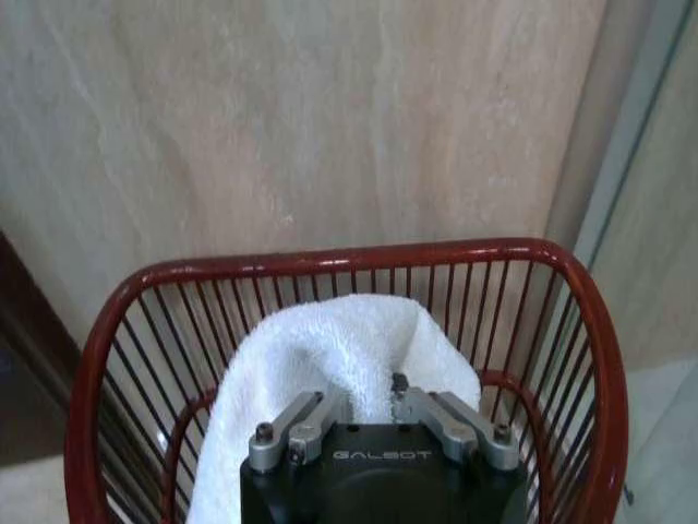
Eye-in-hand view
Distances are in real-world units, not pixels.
Operator: How far is the point at 169,304 away from the point at 182,394? No need to be exact. Reply in plain English.
Robot: They're about 4 inches apart.
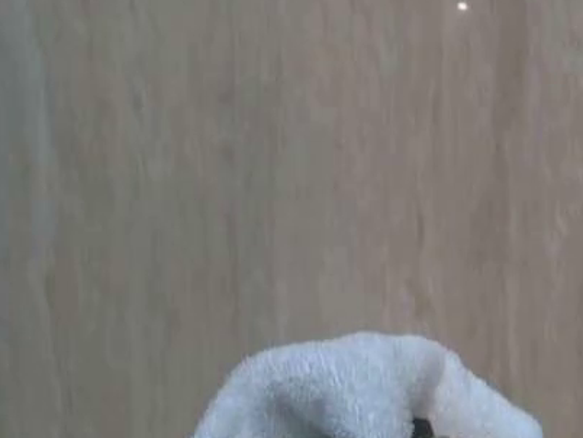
Operator: How far is the point at 451,226 away from the towel seen at 328,392? No need to be exact. Reply in plain English.
Robot: They're about 4 inches apart.
